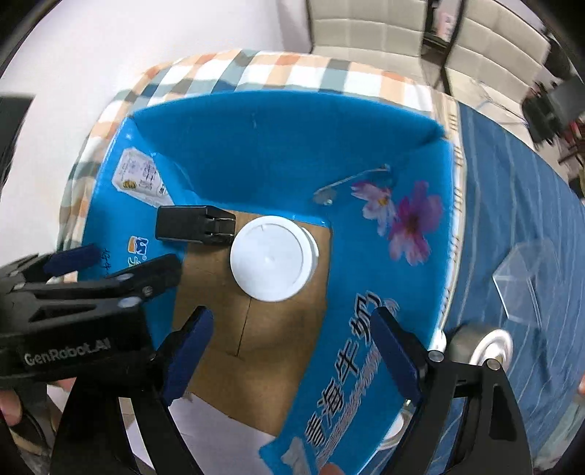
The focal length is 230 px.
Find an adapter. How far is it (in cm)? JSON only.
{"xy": [193, 224], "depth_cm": 15.9}
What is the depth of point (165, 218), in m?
0.163
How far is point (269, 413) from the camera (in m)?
0.177
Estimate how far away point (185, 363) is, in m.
0.075
